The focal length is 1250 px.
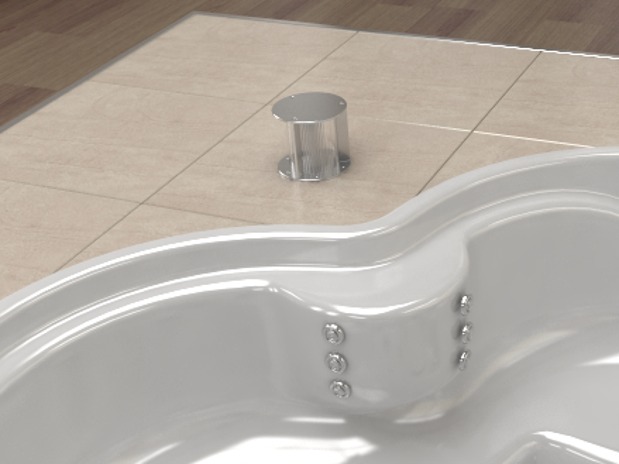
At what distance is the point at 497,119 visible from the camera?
269cm

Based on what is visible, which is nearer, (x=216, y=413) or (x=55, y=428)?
(x=55, y=428)

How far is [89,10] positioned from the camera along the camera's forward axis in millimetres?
3545

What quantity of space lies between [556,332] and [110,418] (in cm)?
90

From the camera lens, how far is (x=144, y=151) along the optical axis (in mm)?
2695

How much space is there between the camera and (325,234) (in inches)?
89.5

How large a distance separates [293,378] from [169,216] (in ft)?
1.28

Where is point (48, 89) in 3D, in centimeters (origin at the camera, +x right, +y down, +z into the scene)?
(-62, -34, 305)

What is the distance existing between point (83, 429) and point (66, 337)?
18 cm

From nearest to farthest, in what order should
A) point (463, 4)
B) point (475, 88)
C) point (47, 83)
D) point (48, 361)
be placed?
point (48, 361), point (475, 88), point (47, 83), point (463, 4)

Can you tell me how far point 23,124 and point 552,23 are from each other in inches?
52.7

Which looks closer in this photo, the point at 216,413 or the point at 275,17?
the point at 216,413

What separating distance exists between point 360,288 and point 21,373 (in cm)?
58

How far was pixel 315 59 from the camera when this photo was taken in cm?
309

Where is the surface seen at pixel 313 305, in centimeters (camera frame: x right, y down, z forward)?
(1, 13, 221)

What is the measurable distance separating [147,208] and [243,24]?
1029 millimetres

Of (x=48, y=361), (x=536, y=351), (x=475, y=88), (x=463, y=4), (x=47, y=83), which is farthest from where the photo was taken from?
(x=463, y=4)

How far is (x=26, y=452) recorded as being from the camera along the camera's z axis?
2.16m

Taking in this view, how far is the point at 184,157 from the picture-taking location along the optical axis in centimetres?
265

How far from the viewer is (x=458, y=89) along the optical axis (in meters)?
2.85

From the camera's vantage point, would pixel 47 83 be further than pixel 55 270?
Yes

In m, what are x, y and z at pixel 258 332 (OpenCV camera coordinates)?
(-0.09, 0.18, 2.33)

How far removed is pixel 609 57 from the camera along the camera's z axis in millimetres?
2947
